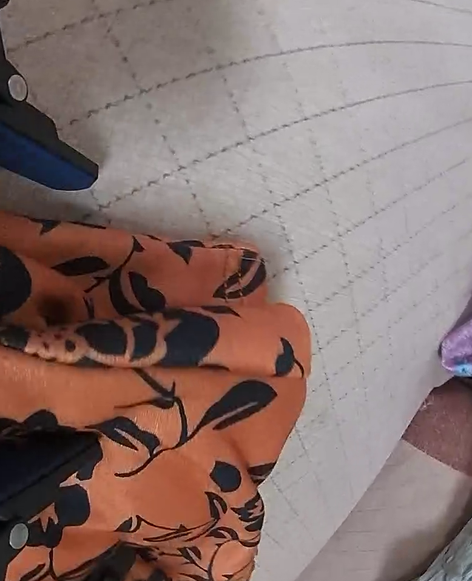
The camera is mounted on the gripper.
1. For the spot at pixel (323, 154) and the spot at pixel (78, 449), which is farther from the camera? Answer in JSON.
{"answer": "spot at pixel (323, 154)"}
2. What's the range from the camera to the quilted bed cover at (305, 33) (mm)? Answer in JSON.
{"answer_mm": 149}
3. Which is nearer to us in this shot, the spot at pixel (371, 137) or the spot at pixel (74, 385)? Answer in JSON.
{"answer": "spot at pixel (74, 385)"}
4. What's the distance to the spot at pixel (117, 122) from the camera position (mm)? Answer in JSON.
{"answer_mm": 119}
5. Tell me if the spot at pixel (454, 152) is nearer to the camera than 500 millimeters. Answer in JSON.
{"answer": true}
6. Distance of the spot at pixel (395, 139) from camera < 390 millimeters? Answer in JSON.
{"answer": true}
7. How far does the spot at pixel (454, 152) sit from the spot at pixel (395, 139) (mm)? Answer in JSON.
{"answer_mm": 95}
